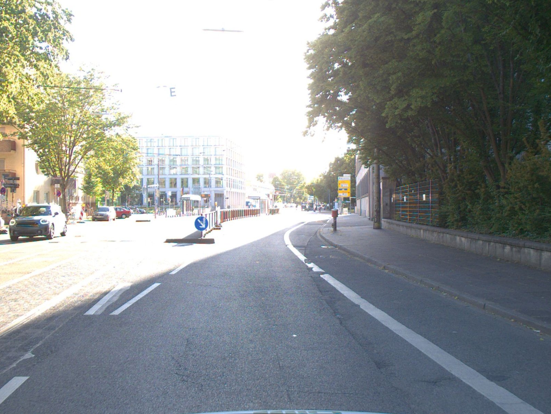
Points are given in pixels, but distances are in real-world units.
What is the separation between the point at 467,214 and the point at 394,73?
7459 millimetres

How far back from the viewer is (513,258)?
14.5 metres

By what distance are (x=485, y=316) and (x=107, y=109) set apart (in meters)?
44.6

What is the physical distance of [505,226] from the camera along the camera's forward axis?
1760 centimetres

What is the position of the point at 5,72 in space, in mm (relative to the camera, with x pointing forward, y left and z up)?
(23083, 11285, 5337)

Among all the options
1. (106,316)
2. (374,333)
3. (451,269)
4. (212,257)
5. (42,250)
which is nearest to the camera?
(374,333)

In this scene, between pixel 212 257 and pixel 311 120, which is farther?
pixel 311 120

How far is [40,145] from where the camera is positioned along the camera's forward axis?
47.6m

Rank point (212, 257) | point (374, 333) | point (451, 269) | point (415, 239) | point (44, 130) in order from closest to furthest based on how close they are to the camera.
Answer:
1. point (374, 333)
2. point (451, 269)
3. point (212, 257)
4. point (415, 239)
5. point (44, 130)

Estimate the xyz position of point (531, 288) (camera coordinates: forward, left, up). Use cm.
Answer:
(1027, -470, -143)

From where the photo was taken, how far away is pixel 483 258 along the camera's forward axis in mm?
14900

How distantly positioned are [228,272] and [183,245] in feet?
26.2

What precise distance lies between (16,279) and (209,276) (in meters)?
4.02

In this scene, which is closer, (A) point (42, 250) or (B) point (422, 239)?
(A) point (42, 250)

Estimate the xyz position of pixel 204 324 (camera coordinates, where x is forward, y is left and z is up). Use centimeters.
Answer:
(737, 94, -148)

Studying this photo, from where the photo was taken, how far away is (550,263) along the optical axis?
12619mm

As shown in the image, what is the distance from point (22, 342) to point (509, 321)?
639 cm

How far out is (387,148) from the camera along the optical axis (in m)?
28.1

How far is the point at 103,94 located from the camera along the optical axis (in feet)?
160

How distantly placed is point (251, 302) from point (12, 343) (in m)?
3.86

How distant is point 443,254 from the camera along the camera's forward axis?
54.3 feet

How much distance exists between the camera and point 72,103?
1890 inches

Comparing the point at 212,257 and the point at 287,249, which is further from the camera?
the point at 287,249
